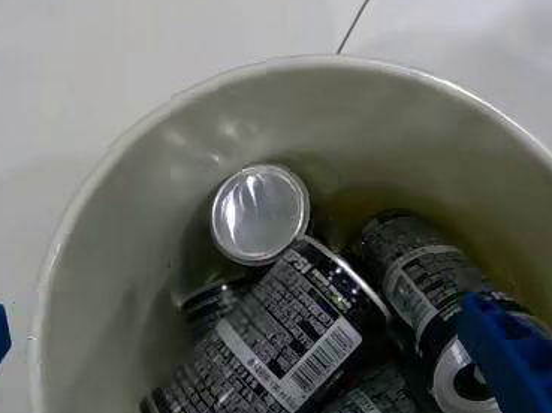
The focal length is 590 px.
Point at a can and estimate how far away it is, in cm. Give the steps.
Location: (286, 343)
Opposite edges: (215, 324), (304, 410)
Span in pixels = √((304 - 215)² + (410 - 324)²) = 124 px
Real span ≈ 5.0 cm
Distance from the camera = focal length × real span / span in pixels = 590 × 5.0 / 124 = 23.8 cm
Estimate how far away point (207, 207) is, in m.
0.301
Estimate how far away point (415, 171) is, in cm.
27.3
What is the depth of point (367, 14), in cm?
50.7
